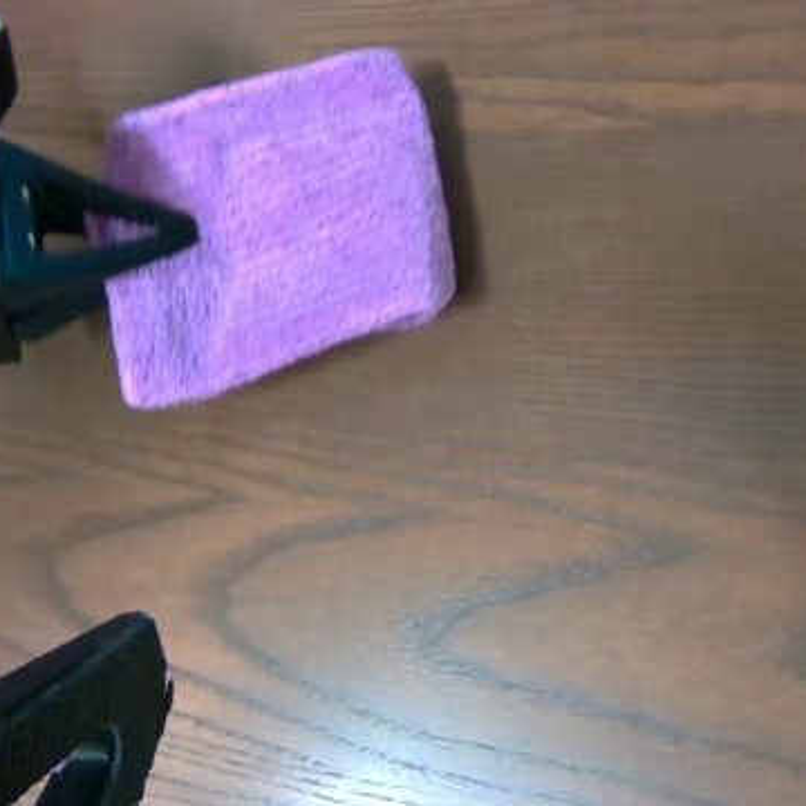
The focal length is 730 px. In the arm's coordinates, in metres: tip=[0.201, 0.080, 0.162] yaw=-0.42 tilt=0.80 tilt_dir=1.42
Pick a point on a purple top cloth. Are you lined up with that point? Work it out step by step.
Purple top cloth: pixel (285, 155)
Spot straight below the gripper: (639, 661)
Gap right in the picture: about -0.139 m
Gap up in the picture: about 0.207 m
Picture right, in the arm's axes = (cos(yaw), sin(yaw)) = (cos(-0.42), sin(-0.42)) = (0.913, -0.408)
Picture up, in the arm's axes = (-sin(yaw), cos(yaw)) = (0.408, 0.913)
Move = gap right * picture right + gap up * picture up = -0.139 * (0.913, -0.408) + 0.207 * (0.408, 0.913) = (-0.042, 0.246) m
New position = tip + move = (0.201, 0.080) + (-0.042, 0.246) = (0.159, 0.326) m
Length of the move = sqrt((-0.042)^2 + 0.246^2) = 0.250 m
Lined up (within 0.02 m)? 0.250 >= 0.02, so no
